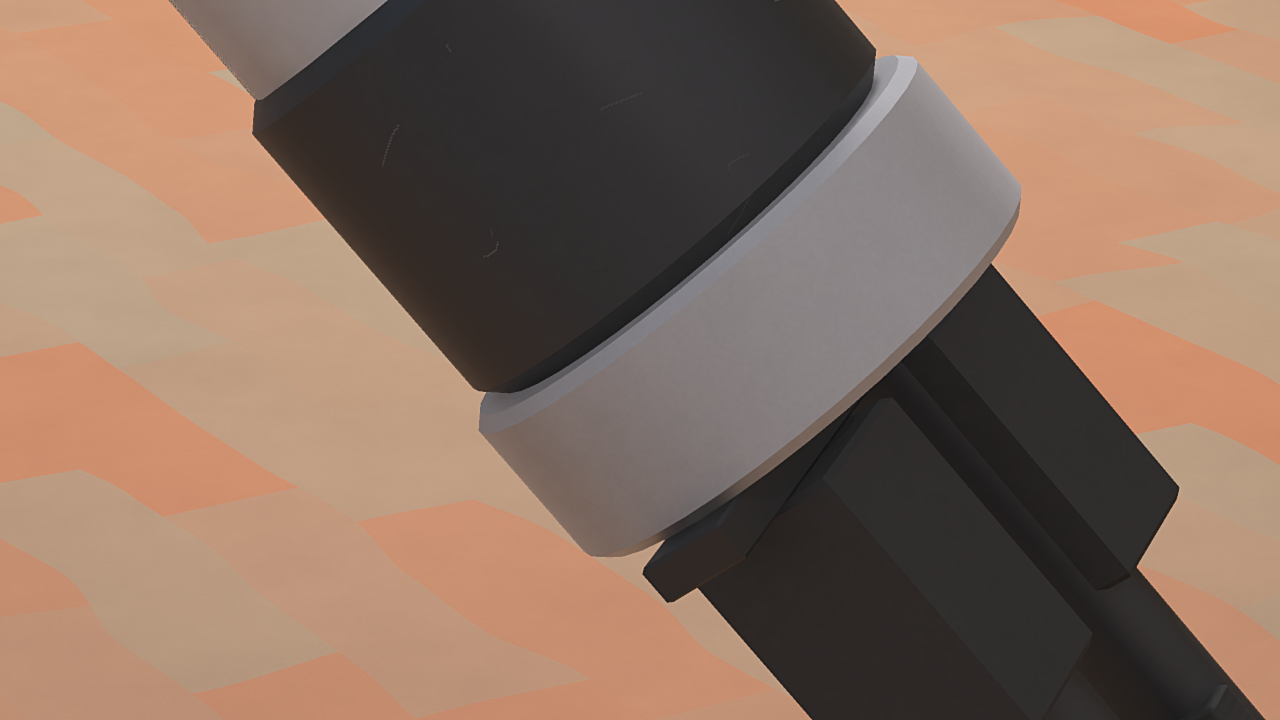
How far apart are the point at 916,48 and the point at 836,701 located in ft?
3.455

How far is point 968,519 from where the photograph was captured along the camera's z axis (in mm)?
545

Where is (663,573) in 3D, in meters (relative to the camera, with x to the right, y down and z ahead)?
(0.003, 0.028, 0.530)

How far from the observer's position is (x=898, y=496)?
53.8 centimetres

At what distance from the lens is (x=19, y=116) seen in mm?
1478

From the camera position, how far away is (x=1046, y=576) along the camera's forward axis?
56.9cm

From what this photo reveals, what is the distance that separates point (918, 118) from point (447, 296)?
0.215ft

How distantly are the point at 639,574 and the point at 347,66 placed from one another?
1.954 feet

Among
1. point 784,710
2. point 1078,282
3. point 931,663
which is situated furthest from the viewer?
point 1078,282

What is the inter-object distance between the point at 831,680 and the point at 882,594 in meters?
0.018

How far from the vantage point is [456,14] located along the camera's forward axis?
1.688 ft

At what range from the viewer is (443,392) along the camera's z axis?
1230 mm

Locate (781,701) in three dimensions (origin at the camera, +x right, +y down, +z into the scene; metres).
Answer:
(0.036, 0.086, 1.034)

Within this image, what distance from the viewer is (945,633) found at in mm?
534

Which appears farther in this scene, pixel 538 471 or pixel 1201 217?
pixel 1201 217

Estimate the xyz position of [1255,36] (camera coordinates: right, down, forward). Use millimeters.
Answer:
(241, -127, 1611)

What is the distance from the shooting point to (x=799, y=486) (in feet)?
1.759

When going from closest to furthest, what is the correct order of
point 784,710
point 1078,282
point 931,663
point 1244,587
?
point 931,663
point 784,710
point 1244,587
point 1078,282

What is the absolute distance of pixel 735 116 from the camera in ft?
1.712

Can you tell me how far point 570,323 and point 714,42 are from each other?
4.0cm

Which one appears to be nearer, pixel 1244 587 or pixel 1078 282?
pixel 1244 587

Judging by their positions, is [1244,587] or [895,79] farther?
[1244,587]

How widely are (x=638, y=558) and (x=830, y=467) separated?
586 millimetres
